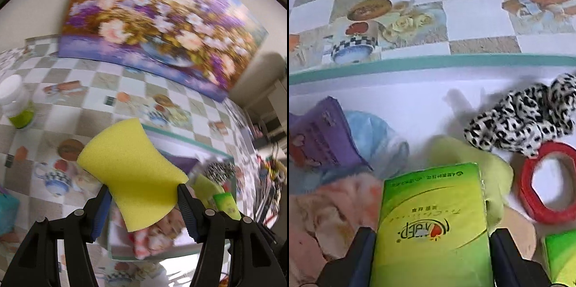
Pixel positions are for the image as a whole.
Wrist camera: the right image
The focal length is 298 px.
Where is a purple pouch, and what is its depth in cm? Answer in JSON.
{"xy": [315, 134], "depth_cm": 18.4}
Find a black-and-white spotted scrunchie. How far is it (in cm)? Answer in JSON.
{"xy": [526, 115], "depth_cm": 20.0}
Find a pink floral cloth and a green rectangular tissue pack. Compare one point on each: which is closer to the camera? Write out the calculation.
Pink floral cloth: at (299, 231), depth ≈ 16.0 cm
Green rectangular tissue pack: at (431, 243), depth ≈ 10.6 cm
Depths: 10.6 < 16.0
Answer: green rectangular tissue pack
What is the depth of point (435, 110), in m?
0.242
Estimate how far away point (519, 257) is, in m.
0.091
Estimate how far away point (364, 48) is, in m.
0.285
